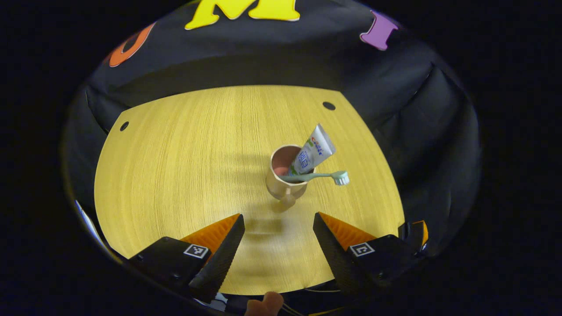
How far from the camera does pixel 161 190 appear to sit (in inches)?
8.78

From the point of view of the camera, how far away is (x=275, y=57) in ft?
1.01

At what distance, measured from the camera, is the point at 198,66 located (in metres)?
0.28

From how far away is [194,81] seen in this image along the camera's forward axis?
0.32 m

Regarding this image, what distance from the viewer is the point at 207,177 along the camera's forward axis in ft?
0.87

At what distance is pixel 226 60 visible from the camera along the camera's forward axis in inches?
11.34

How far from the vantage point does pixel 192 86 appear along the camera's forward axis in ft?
1.10
